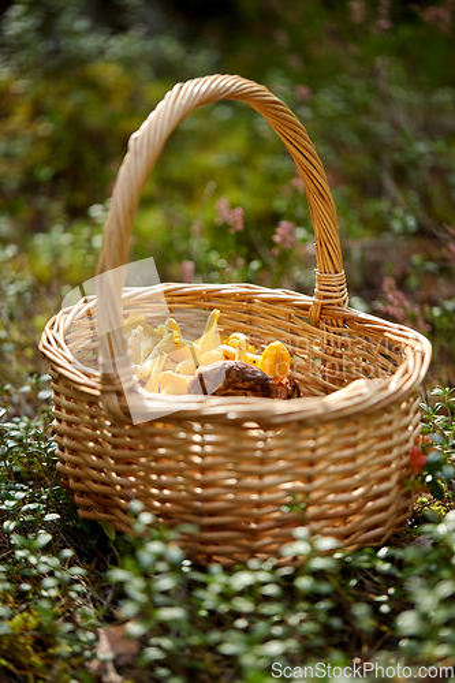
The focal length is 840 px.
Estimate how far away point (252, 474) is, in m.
0.747
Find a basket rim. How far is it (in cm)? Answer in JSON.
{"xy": [247, 406], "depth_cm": 75.0}
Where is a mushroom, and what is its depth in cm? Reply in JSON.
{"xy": [232, 380], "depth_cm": 88.2}
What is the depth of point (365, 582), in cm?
78.9
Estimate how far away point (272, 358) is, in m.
0.950
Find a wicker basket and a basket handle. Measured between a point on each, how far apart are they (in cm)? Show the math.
Wicker basket: pixel (238, 436), depth ≈ 74.3 cm
Basket handle: pixel (152, 152), depth ≈ 75.2 cm
Offset in the image plane ≈ 26.5 cm
Depth offset = 75.2 − 74.3 = 0.9 cm
Straight-line distance = √(offset in the image plane² + depth offset²) = √(26.5² + 0.9²) = 26.5 cm
